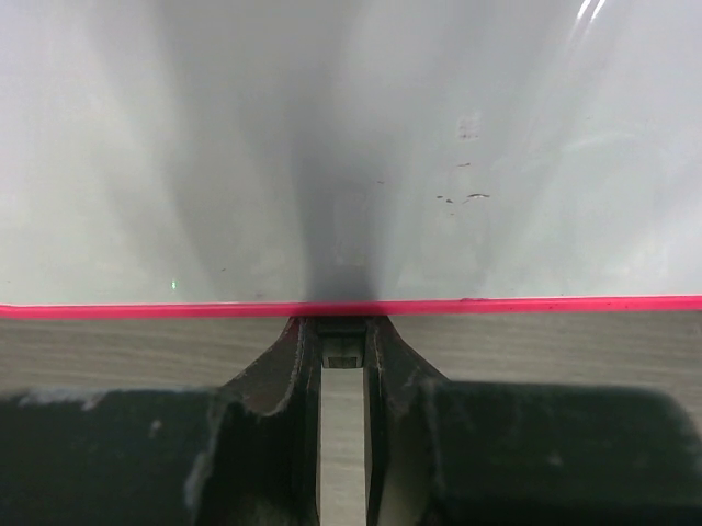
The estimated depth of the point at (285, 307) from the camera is 12 cm.
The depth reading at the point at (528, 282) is 11 cm.
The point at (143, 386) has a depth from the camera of 16 cm.
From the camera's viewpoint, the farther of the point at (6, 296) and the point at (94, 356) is the point at (94, 356).
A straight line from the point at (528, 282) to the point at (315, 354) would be 6 cm long.
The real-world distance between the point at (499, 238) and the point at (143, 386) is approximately 14 cm.
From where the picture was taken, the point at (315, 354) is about 10 cm away.
